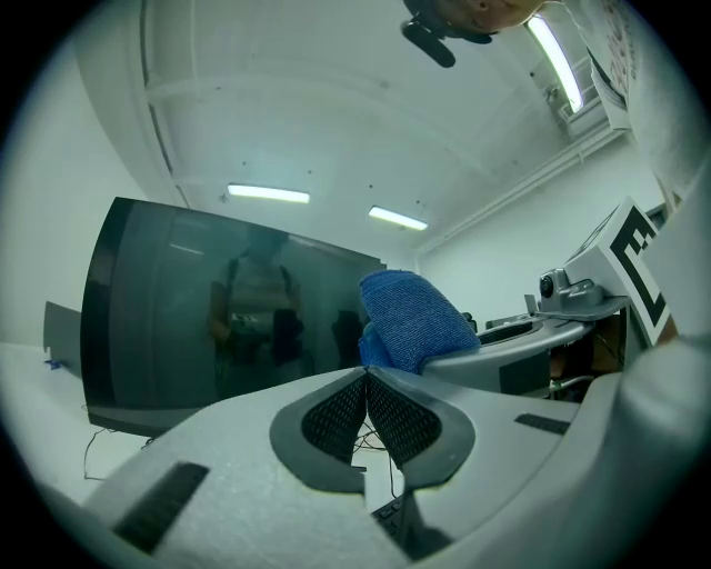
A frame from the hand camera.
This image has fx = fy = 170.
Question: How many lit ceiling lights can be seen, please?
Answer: Three lit ceiling lights can be seen.

Question: Guess how far the point at 262,370 is from the lens. No need to be exact. Tell me briefly.
Answer: 0.2 m from the camera.

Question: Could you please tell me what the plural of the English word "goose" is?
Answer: Geese

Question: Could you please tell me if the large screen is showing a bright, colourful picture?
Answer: No, the large screen is dark and only shows reflections.

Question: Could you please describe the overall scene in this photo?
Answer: This is a wide fisheye view of a white-walled room, seen from just behind a pair of gripper jaws. A large dark screen stands on the left, a blue fabric item is near the centre, and some grey and white equipment is on the right. Part of a person can be seen at the top, below a pale ceiling with bright lights.

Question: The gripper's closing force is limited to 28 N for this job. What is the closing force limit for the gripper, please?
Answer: 28 N

Question: When you look at this photo, can you tell me which of the two, the point at 428,162 or the point at 412,317, is positioned farther away from the camera that took it? Tell me briefly.
Answer: Looks like the point at 428,162.

Question: Checking: how far is the point at 290,237 from my camera right now? No need to be exact. Tell me briefly.
Answer: Looks like 0.3 m.

